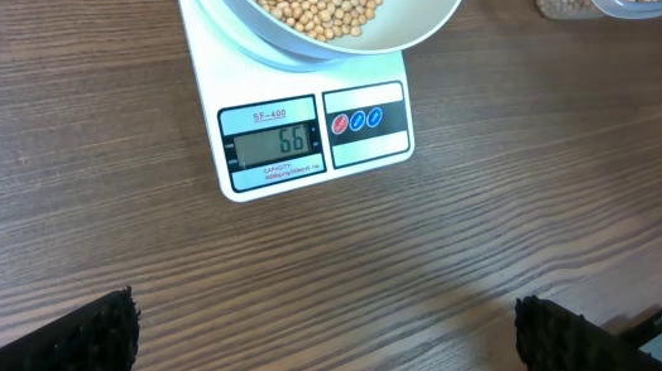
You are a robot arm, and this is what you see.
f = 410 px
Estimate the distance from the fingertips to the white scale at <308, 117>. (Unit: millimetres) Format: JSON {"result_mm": 201}
